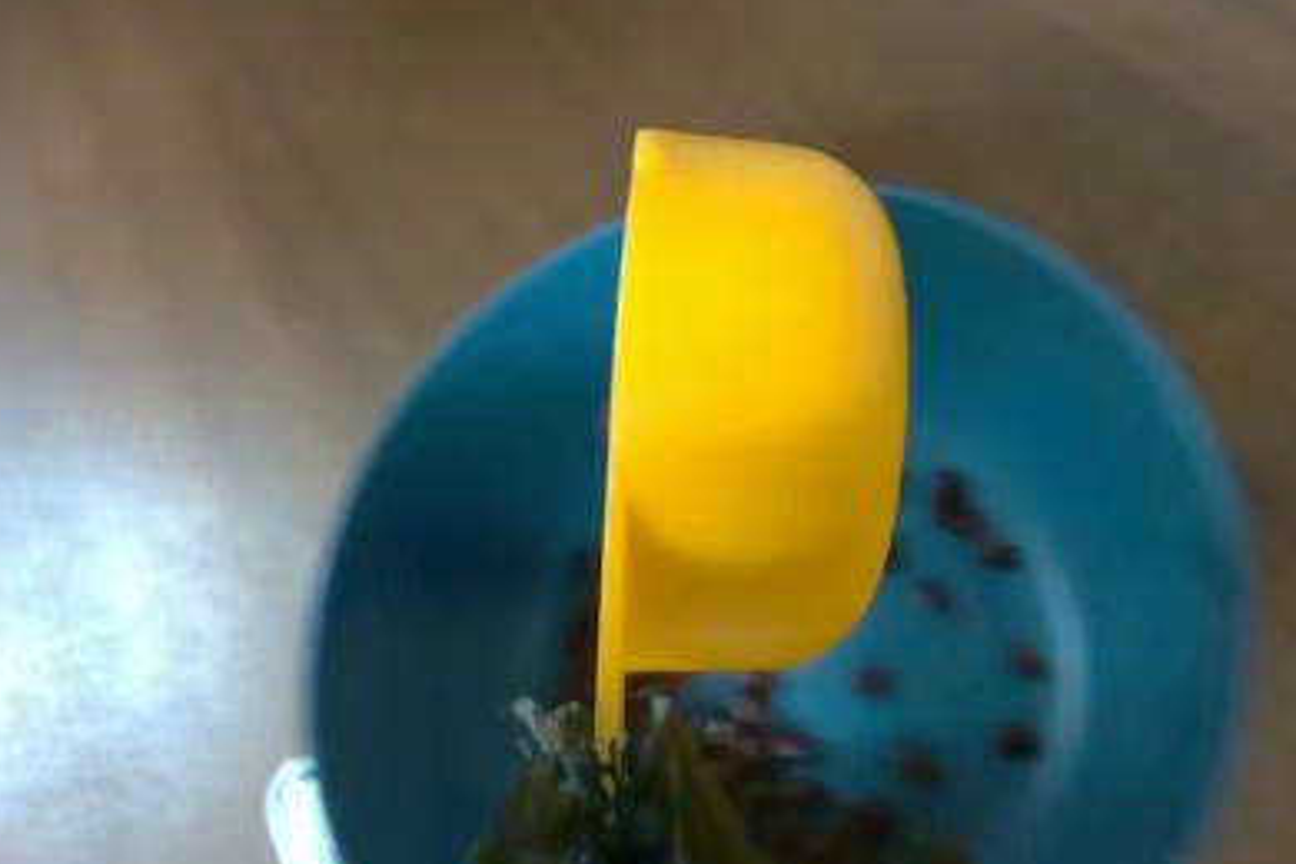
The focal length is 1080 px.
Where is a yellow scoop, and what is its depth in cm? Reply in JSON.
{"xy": [759, 297], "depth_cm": 10.5}
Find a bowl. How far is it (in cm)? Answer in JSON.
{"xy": [1048, 636], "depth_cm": 22.3}
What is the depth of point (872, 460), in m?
0.106
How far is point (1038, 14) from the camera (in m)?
0.358
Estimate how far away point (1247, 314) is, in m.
0.283
